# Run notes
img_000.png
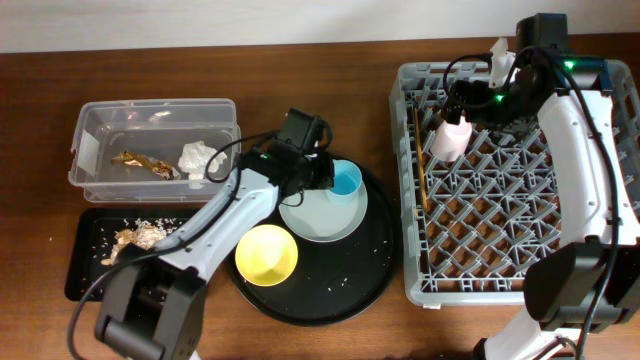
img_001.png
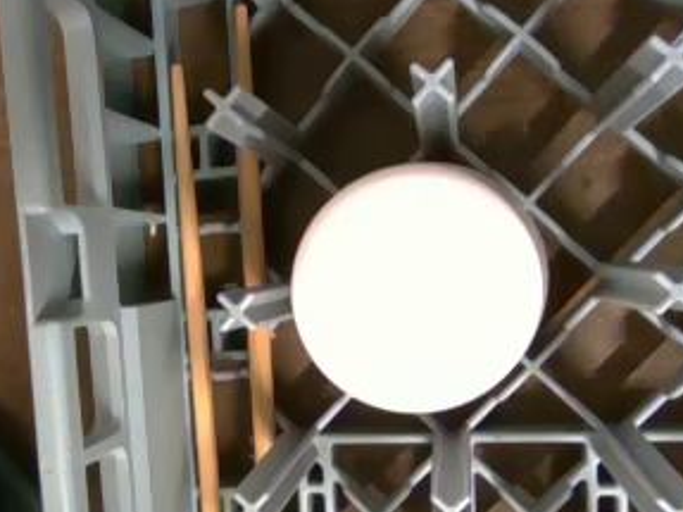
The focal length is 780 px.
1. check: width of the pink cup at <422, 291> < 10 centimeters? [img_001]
yep
